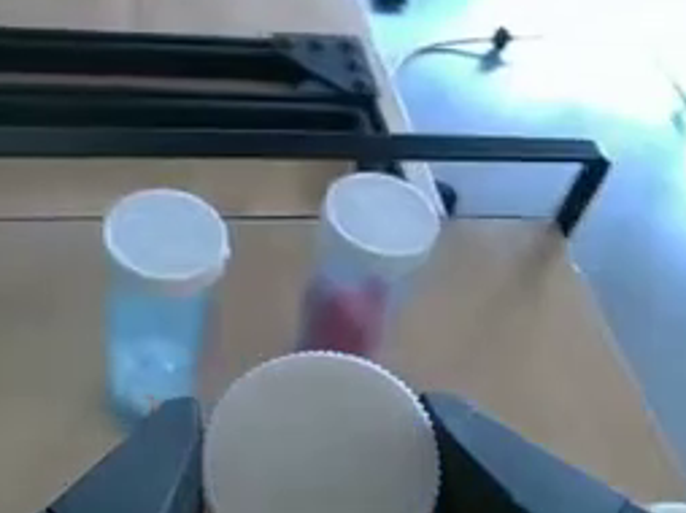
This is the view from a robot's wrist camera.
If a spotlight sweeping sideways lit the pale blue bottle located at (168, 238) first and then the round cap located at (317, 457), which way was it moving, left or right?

right

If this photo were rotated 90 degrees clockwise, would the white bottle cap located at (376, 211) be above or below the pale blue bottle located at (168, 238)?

below

